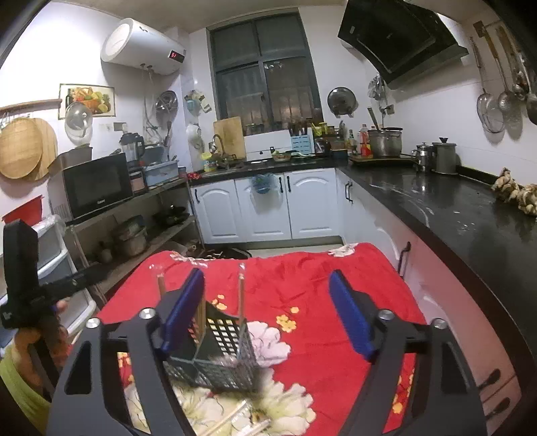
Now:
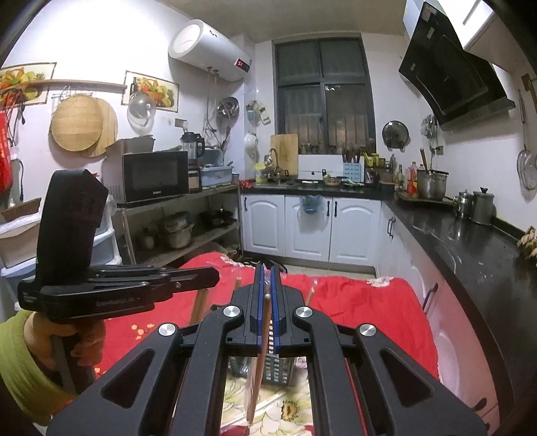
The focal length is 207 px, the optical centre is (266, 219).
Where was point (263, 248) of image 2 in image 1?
[223, 237]
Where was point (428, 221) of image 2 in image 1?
[387, 180]
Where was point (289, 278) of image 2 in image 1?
[241, 265]
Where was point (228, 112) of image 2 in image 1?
[166, 106]
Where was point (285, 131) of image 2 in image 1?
[228, 115]
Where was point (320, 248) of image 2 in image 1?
[280, 227]
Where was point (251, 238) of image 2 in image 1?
[210, 230]
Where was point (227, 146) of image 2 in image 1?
[170, 141]
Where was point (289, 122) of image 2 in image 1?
[231, 106]
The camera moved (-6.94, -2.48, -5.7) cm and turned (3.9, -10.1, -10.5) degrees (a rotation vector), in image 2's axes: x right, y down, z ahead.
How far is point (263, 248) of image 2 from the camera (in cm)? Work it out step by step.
Same point in image 1: (223, 237)
Lens distortion: small
With the camera's turn undone = (223, 237) rotated by (-3.9, 10.1, 10.5) degrees = (256, 246)
Disparity in x = 256 - 263 = -7 px, too small to triangulate
Estimated depth ≈ 196.8 cm
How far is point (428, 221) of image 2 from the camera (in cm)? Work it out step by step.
Same point in image 1: (387, 180)
Lens distortion: too large to triangulate
Estimated depth ≈ 66.8 cm
